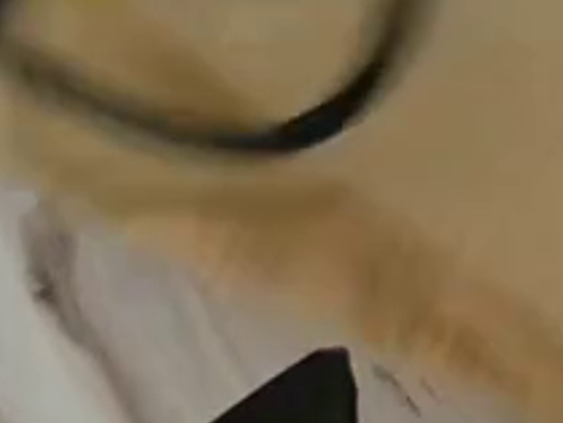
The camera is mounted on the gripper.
Distance of the surface at (192, 74) from camera < 3.8 inches?
Options: No | Yes
=> No
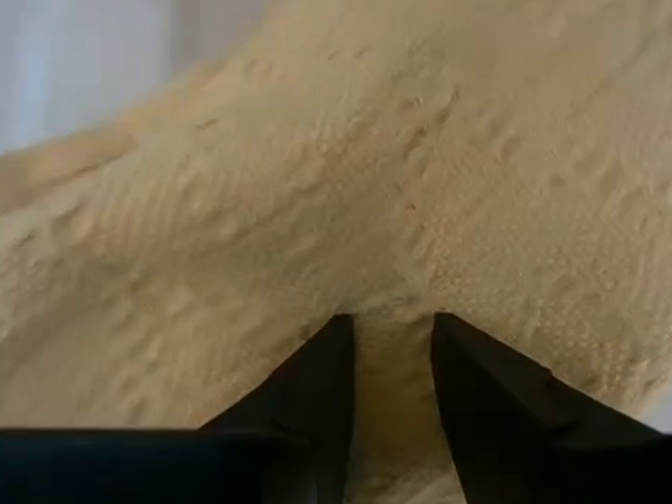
Distance of the surface at (194, 415) from camera < 2 inches?
Options: No | Yes
=> No
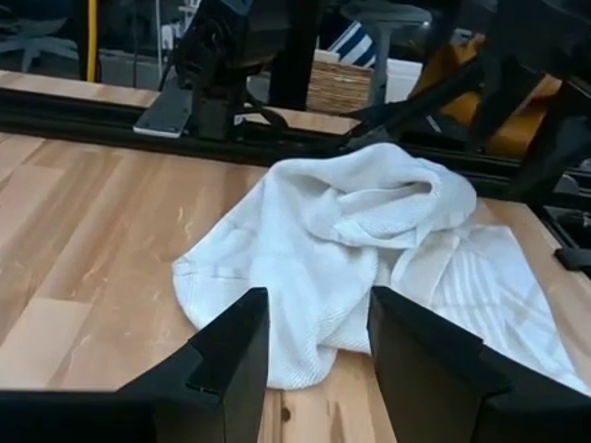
Distance of the surface at (278, 182) from camera < 22 inches?
Options: No | Yes
=> Yes
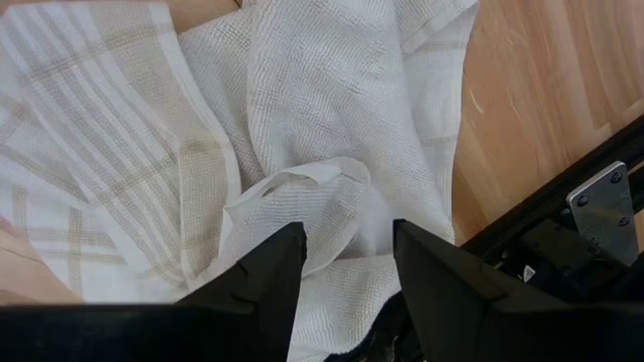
Distance of the surface at (447, 78) from camera < 4 inches?
Options: No | Yes
=> No
